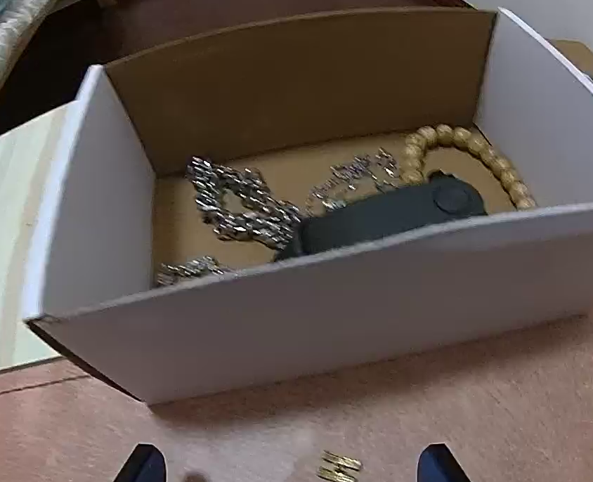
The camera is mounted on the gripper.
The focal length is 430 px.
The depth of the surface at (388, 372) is 0.141 m.
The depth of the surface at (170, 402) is 0.141 m.
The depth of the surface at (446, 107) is 0.204 m.
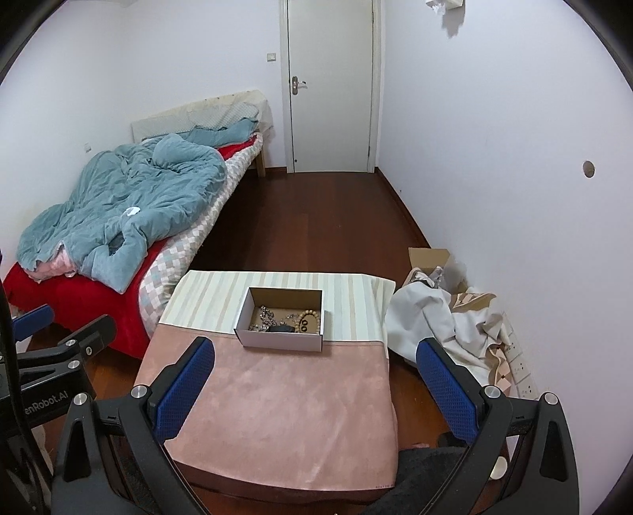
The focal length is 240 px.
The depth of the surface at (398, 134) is 1.669 m.
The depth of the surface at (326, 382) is 0.457 m.
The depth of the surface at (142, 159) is 1.383 m.
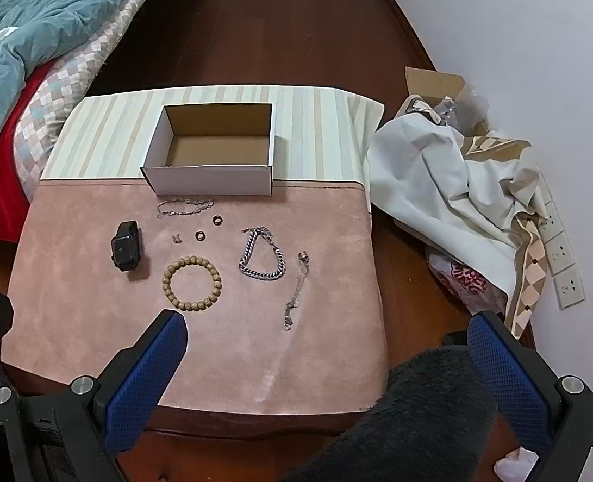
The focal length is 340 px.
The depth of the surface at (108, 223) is 0.453 m.
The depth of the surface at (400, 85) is 1.267 m.
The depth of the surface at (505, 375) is 0.076 m.
